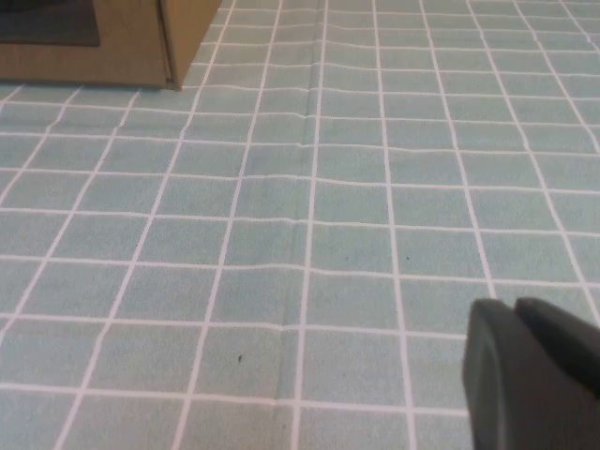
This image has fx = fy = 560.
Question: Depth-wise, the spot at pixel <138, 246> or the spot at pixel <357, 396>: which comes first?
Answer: spot at pixel <357, 396>

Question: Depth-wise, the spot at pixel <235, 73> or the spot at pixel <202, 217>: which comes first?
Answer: spot at pixel <202, 217>

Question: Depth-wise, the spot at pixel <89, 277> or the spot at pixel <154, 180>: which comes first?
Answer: spot at pixel <89, 277>

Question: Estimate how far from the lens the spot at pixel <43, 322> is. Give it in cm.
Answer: 27.9

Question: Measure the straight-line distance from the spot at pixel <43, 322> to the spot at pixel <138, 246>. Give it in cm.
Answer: 6.4

